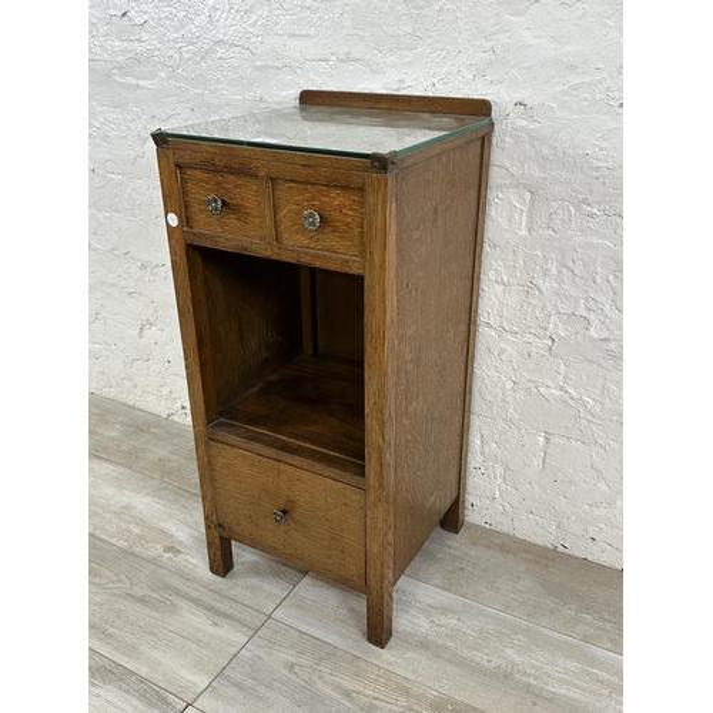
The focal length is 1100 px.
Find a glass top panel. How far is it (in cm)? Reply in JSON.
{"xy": [332, 129], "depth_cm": 154.8}
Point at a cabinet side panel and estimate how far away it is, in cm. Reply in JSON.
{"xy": [432, 340], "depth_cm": 160.5}
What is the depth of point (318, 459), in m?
1.604
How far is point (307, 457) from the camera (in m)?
1.611
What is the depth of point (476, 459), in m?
1.874
